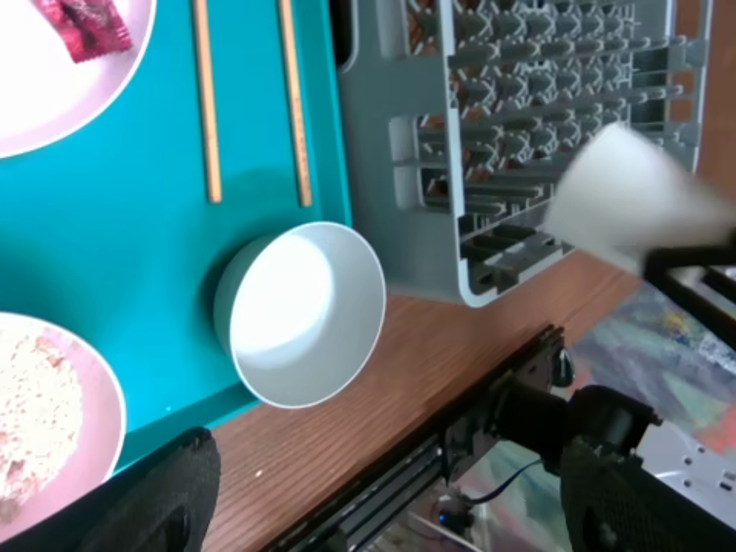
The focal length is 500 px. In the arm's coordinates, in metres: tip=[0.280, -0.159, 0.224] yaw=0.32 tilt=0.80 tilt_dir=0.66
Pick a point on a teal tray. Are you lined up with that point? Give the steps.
Teal tray: pixel (72, 235)
Going straight down, the gripper lands at: (78, 269)
Error right in the image ≈ -0.001 m
Error up in the image ≈ 0.018 m
Image right, in the arm's axes = (cos(yaw), sin(yaw)) = (cos(0.32), sin(0.32)) = (0.949, 0.315)
Image up, in the arm's axes = (-sin(yaw), cos(yaw)) = (-0.315, 0.949)
Move = error right × image right + error up × image up = -0.001 × (0.949, 0.315) + 0.018 × (-0.315, 0.949) = (-0.007, 0.017) m
Goal = tip + move = (0.280, -0.159) + (-0.007, 0.017) = (0.273, -0.142) m
Distance to move = √((-0.007)² + 0.017²) = 0.018 m
Lined up (within 0.02 m)? 0.018 < 0.02, so yes
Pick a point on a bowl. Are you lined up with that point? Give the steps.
Bowl: pixel (301, 299)
Going straight down, the gripper lands at: (78, 269)
Error right in the image ≈ 0.135 m
Error up in the image ≈ -0.040 m
Image right, in the arm's axes = (cos(yaw), sin(yaw)) = (cos(0.32), sin(0.32)) = (0.949, 0.315)
Image up, in the arm's axes = (-sin(yaw), cos(yaw)) = (-0.315, 0.949)
Move = error right × image right + error up × image up = 0.135 × (0.949, 0.315) + (-0.040) × (-0.315, 0.949) = (0.141, 0.005) m
Goal = tip + move = (0.280, -0.159) + (0.141, 0.005) = (0.421, -0.154) m
Distance to move = √(0.141² + 0.005²) = 0.141 m
Lined up (within 0.02 m)? 0.141 ≥ 0.02, so no
